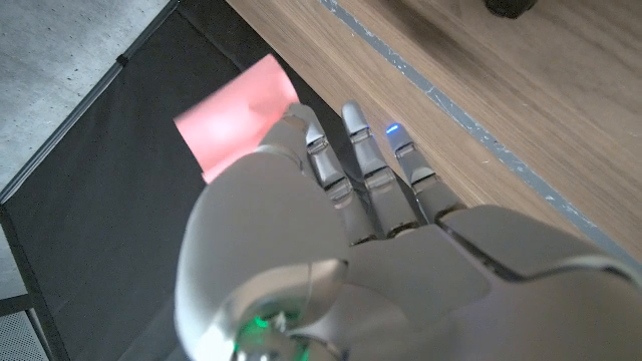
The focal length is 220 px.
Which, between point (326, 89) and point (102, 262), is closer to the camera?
point (326, 89)

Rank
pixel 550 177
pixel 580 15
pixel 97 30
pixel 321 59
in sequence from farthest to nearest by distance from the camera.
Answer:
pixel 97 30 → pixel 321 59 → pixel 550 177 → pixel 580 15

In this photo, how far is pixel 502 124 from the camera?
0.20 meters

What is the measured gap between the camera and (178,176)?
0.57m

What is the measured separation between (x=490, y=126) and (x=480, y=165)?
0.204 ft

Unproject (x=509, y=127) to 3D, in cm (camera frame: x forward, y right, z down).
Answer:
(19.9, 17.2, -4.8)

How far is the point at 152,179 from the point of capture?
587 millimetres

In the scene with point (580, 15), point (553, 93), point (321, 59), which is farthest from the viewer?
point (321, 59)

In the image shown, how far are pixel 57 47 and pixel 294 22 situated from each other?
2.262 ft

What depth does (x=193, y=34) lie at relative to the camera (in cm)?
65.0

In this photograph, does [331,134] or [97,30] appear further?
[97,30]

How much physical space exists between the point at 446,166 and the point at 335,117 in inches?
11.10

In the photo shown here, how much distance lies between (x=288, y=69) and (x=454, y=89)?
0.45m

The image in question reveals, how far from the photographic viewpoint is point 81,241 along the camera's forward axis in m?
0.59

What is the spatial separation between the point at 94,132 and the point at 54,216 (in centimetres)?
23.7

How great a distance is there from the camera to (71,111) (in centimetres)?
68.5

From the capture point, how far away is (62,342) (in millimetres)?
552

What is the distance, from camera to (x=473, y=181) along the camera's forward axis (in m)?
0.29

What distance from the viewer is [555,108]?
6.29 inches

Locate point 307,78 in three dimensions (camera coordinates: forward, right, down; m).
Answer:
(0.523, -0.020, -0.232)

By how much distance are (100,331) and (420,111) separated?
80.9 cm

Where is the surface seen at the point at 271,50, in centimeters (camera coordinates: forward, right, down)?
(59.1, -11.9, -33.1)

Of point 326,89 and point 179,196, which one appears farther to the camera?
point 179,196
